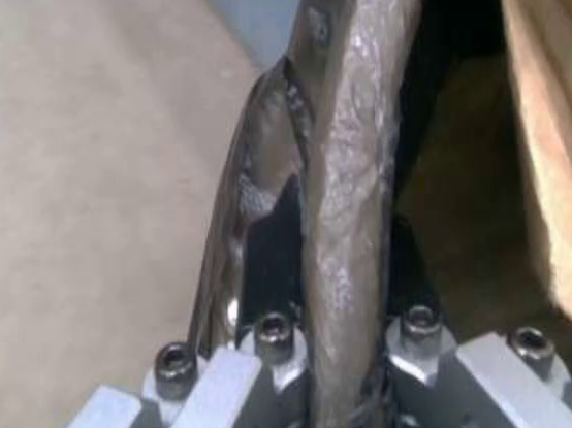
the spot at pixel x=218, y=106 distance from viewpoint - 48.8 centimeters
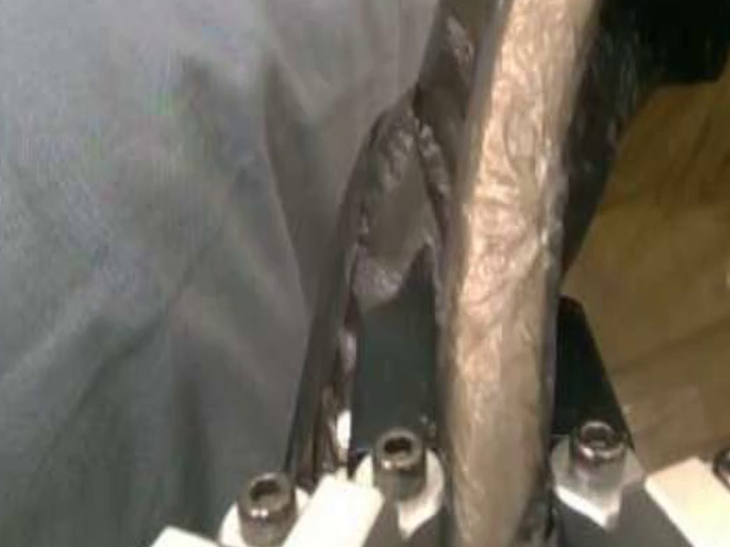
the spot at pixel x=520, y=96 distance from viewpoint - 10.3 centimeters
